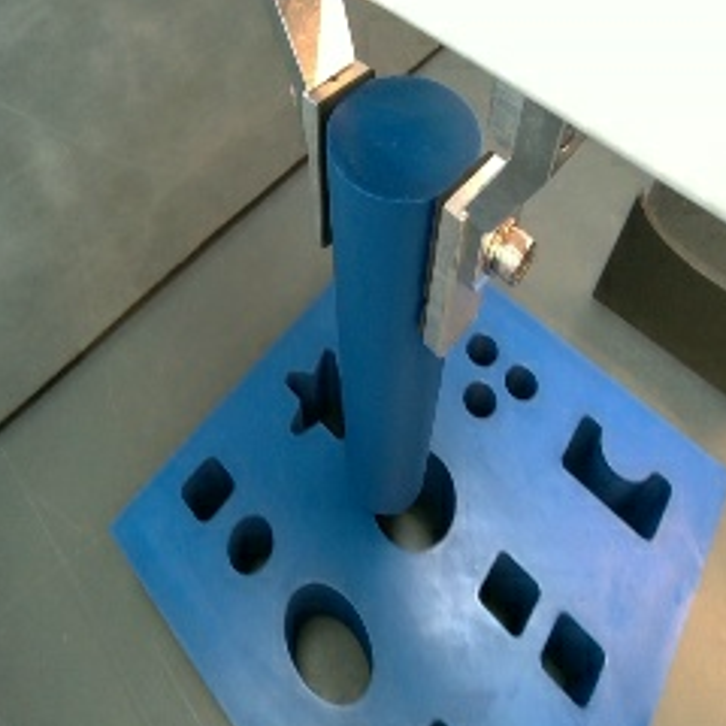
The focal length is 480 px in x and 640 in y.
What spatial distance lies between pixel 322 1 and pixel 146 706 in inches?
10.27

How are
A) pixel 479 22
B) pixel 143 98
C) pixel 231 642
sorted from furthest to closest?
pixel 143 98
pixel 231 642
pixel 479 22

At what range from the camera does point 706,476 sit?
249 mm

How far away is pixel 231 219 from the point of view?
1.306ft

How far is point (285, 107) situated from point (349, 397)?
30.4cm

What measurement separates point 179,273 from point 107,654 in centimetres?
21.2

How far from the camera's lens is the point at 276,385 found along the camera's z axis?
27.3cm

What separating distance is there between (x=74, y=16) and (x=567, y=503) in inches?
15.47

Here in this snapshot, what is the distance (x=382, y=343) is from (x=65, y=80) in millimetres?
310

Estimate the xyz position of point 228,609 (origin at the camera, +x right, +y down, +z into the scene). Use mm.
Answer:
(-63, 86, 219)

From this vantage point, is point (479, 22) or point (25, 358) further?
point (25, 358)

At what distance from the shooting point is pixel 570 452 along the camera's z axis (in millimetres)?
283

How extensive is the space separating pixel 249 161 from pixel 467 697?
0.340 m

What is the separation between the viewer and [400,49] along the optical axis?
47.9cm

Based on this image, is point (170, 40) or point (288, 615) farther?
point (170, 40)

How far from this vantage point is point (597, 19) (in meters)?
0.068

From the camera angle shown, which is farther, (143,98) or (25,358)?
(143,98)

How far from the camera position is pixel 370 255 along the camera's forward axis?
126 millimetres

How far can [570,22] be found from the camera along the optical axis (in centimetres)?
7.1

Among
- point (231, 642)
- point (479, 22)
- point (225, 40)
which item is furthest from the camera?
point (225, 40)

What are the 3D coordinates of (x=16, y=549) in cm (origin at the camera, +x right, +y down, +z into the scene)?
(-20.9, 8.4, 28.1)

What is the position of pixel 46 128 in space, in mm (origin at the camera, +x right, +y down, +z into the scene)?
(-215, -120, 318)

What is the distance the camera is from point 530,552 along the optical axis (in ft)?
0.760
